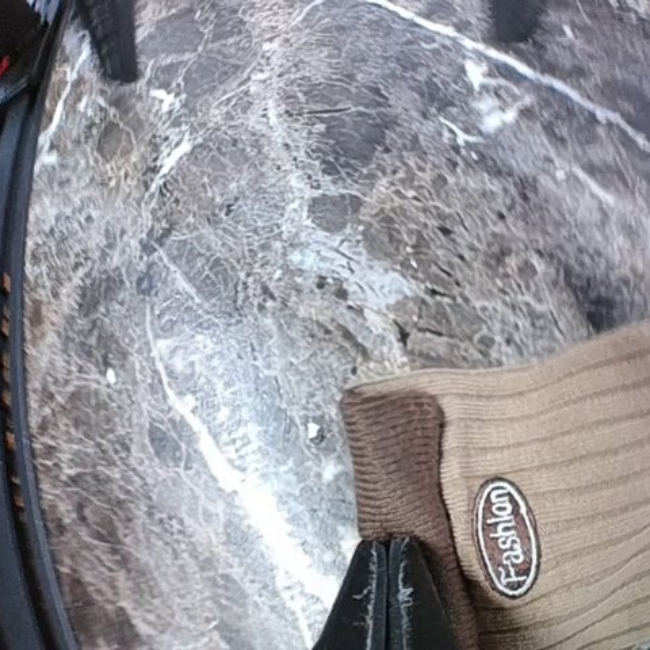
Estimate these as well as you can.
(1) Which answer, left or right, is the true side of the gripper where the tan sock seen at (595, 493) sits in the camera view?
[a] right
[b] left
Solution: a
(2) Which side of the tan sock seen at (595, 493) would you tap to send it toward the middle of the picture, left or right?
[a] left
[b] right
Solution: b
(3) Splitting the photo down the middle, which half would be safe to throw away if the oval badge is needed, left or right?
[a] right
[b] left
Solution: b
